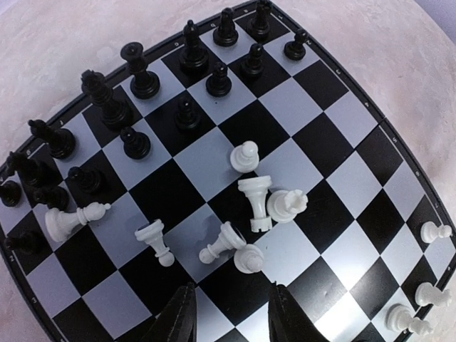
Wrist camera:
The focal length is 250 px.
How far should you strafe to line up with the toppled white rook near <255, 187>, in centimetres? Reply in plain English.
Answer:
The lateral shift required before the jaws line up with the toppled white rook near <255, 187> is 1.2 cm right.
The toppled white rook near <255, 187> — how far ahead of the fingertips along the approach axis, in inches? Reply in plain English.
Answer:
Depth-wise, along the approach, the toppled white rook near <255, 187> lies in front of the fingers by 1.7 in.
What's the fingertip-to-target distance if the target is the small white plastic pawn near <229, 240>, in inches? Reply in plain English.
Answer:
The small white plastic pawn near <229, 240> lies roughly 1.2 in from the fingertips.
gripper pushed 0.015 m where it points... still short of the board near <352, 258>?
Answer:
Yes.
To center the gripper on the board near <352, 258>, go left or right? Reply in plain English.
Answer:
For alignment with the board near <352, 258>, the direction of travel is right.
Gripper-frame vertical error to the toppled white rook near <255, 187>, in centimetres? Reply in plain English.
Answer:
The up/down move of the end effector in its own frame that lines it up with the toppled white rook near <255, 187> is 2.6 cm up.
